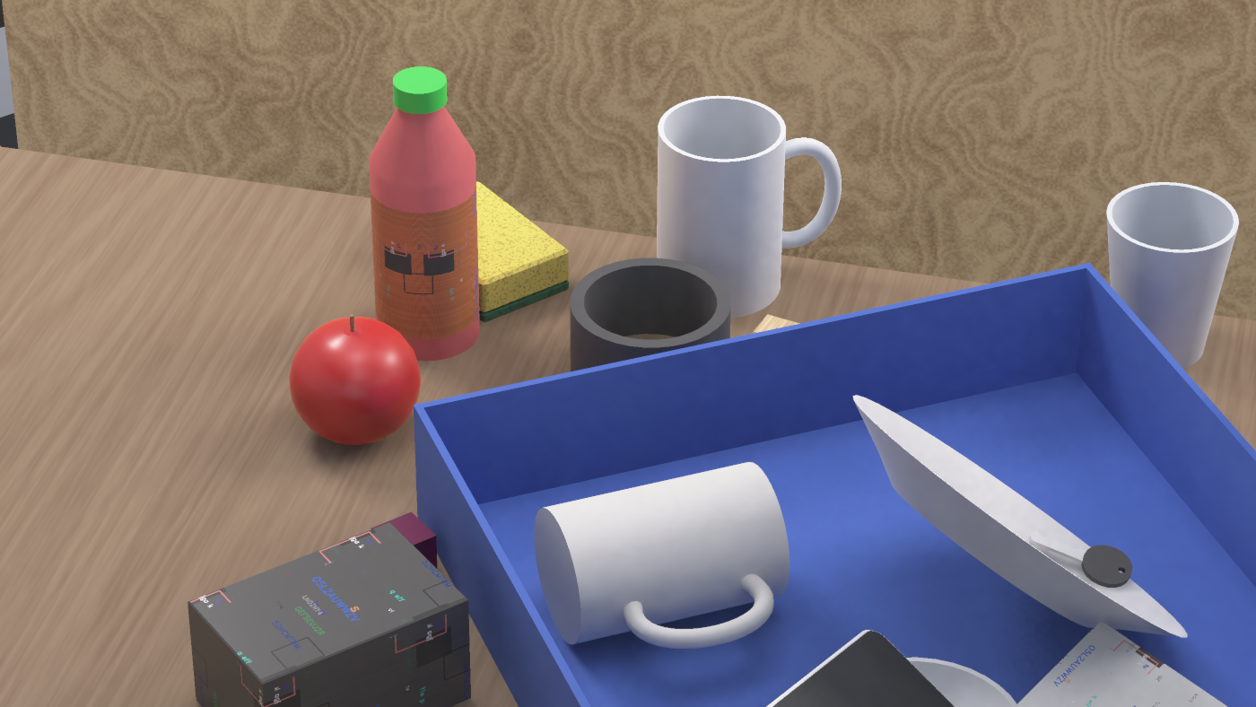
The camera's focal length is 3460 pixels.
Question: Which of the plate @ x=996, y=536 and the cup @ x=1171, y=260 is at the greater distance from the camera?
Answer: Of the plate @ x=996, y=536 and the cup @ x=1171, y=260, the more remote from the camera is the cup.

Question: So is the mug @ x=733, y=194 further from the camera than 5 m, would you say? Yes or no?
Answer: no

Question: How far does the point at x=868, y=360 lie from the point of view of this shot in meters? No need to be exact.
Answer: From where the picture was taken, the point at x=868, y=360 is about 1.9 m away.

Question: If you measured straight from the plate @ x=996, y=536 to the cup @ x=1171, y=260 with a ruler, what would you get in meters? No need to be exact.
Answer: Taking depth into account, the plate @ x=996, y=536 and the cup @ x=1171, y=260 are 0.3 m apart.

Question: Is the point at x=1154, y=654 less than 3 m from the camera? Yes or no?
Answer: yes

